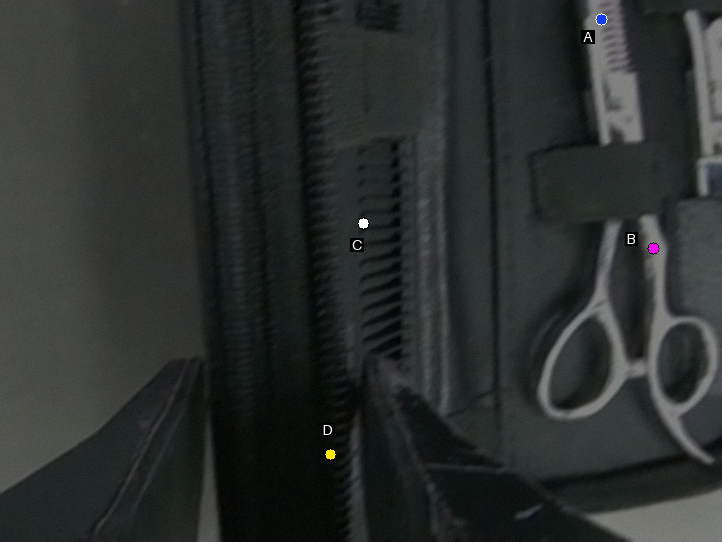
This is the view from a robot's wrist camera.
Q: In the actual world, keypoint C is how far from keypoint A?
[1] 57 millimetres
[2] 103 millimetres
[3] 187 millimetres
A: 2
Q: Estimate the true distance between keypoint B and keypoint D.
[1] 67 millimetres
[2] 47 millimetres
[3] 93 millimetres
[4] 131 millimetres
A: 4
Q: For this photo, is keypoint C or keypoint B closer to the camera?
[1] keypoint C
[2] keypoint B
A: 1
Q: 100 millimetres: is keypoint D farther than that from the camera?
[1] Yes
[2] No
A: 1
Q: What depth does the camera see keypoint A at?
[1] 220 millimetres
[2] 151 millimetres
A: 1
